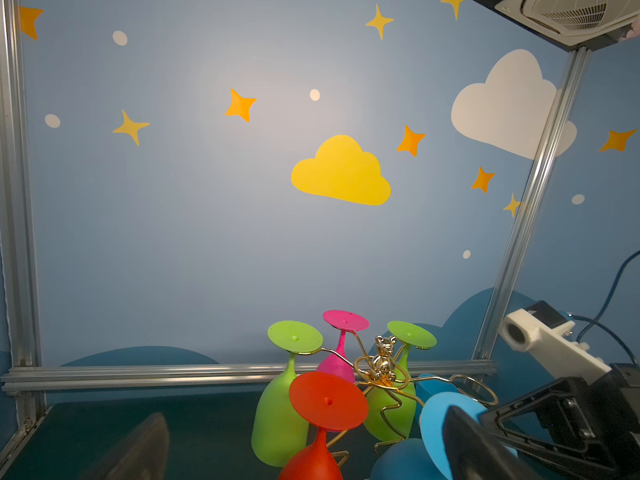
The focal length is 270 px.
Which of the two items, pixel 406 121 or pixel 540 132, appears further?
pixel 540 132

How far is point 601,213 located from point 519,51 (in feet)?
1.362

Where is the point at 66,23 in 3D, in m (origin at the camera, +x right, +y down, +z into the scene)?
(-0.415, -0.330, 0.456)

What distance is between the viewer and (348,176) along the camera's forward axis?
0.657 meters

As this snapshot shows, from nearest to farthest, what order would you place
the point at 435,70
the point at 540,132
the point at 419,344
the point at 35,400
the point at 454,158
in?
the point at 419,344
the point at 35,400
the point at 435,70
the point at 454,158
the point at 540,132

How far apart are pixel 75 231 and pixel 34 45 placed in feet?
0.936

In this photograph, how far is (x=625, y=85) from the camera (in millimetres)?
721

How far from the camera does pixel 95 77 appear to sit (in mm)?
478

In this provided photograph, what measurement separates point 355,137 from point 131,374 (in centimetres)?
68.9

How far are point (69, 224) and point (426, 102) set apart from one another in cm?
79.8

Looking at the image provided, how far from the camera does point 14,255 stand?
463 millimetres

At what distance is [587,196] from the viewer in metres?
0.743

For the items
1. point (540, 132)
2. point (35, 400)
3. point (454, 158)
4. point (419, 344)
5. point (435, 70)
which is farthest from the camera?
point (540, 132)

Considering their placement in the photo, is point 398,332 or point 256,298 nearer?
point 398,332

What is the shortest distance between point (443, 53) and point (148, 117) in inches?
25.37

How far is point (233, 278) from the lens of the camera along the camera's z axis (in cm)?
61.5

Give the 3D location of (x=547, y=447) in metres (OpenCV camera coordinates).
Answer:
(0.172, 0.146, 0.206)

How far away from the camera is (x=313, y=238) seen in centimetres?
65.8

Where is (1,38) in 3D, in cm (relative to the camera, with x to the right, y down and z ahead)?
(-49.0, -29.0, 42.1)

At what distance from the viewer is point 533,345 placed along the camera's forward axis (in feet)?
0.876

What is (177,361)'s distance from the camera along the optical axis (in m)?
0.608

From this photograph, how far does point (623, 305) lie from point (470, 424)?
2.799ft

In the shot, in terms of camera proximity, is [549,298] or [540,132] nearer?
[549,298]
